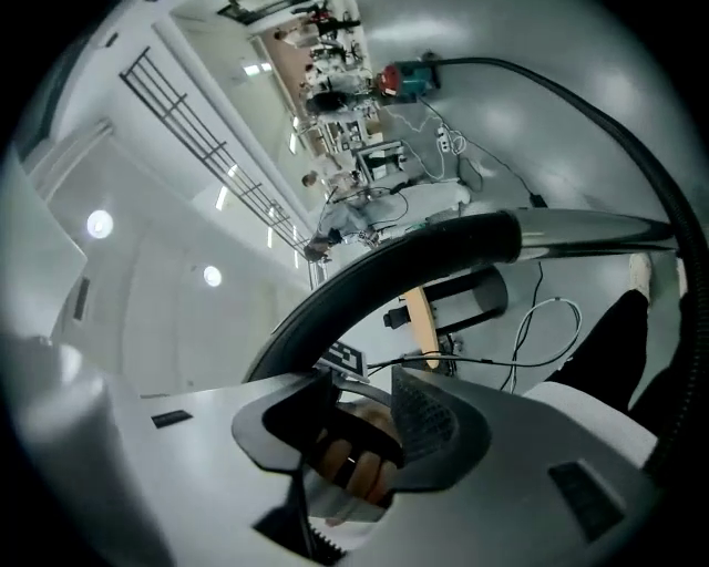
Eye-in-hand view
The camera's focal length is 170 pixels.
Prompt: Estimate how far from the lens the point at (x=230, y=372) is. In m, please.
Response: 3.75

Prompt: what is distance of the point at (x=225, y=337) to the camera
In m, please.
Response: 4.00

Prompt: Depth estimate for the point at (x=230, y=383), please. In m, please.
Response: 3.60

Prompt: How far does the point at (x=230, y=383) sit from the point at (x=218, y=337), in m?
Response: 1.35

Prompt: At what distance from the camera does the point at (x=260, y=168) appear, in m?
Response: 2.75

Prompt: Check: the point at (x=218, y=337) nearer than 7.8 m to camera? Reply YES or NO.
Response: YES

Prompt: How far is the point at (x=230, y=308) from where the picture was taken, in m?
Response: 4.47

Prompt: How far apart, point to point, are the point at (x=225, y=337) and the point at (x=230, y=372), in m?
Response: 1.03

